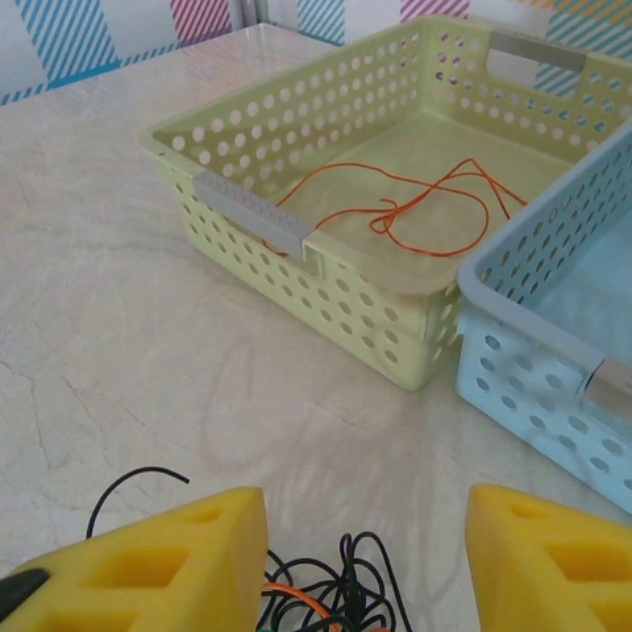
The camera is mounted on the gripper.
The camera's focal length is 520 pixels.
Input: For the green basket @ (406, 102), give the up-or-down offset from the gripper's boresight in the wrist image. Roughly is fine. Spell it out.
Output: up four centimetres
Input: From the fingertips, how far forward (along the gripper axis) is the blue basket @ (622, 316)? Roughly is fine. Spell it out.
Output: twenty centimetres
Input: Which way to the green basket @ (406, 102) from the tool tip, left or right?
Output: right
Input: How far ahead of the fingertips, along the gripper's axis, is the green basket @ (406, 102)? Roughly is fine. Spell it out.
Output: forty-three centimetres
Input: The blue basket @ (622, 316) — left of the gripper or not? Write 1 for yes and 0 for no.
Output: 0
